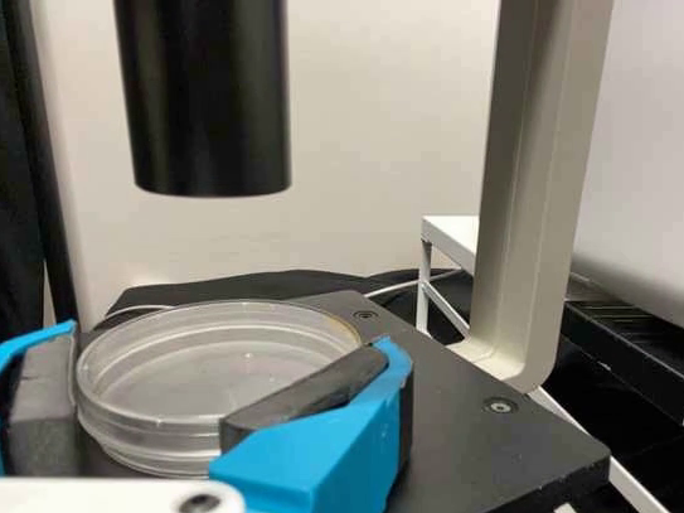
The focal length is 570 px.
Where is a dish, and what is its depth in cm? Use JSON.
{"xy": [188, 380], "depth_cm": 18.2}
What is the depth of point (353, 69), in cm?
81.6
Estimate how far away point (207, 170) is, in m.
0.147
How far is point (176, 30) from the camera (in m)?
0.134
